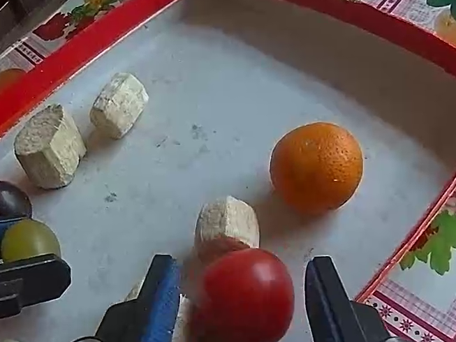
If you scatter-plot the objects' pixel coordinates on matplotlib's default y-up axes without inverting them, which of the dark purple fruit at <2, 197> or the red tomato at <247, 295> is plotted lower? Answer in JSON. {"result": "the dark purple fruit"}
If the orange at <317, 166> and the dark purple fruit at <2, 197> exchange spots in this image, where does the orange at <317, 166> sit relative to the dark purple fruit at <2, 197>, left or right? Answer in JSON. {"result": "left"}
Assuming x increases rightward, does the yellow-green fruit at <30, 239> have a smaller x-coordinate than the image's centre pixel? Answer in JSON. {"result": "yes"}
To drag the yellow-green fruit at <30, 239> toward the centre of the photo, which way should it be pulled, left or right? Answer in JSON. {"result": "right"}
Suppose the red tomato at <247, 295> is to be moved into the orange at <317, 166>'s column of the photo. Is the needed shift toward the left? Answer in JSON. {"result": "no"}
